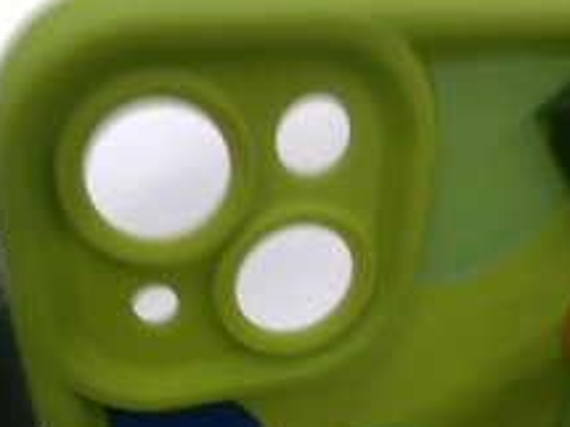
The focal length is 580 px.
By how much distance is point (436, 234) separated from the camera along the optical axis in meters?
0.063

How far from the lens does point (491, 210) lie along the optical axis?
63 mm

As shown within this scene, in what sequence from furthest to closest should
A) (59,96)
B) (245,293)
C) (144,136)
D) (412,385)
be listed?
(144,136) → (245,293) → (412,385) → (59,96)

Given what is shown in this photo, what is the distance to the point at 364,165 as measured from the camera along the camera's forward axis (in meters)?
0.059

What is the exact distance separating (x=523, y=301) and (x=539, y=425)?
0.90 inches

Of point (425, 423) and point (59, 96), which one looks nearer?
point (59, 96)

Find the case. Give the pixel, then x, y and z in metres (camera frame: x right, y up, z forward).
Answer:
(330, 332), at (0.005, -0.013, 0.063)

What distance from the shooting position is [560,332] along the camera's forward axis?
0.239 ft

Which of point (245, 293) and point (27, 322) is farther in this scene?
point (245, 293)

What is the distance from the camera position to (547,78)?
0.059 m

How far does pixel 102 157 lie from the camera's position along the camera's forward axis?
24.2 centimetres

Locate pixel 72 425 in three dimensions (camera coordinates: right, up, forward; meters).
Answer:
(-0.023, -0.023, 0.061)

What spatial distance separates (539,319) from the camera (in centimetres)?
7.1

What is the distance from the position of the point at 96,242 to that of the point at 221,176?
0.632ft

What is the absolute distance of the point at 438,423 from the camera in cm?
7.4

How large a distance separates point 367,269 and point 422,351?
0.048 ft

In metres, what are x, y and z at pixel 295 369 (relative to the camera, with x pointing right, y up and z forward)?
(0.001, -0.017, 0.063)
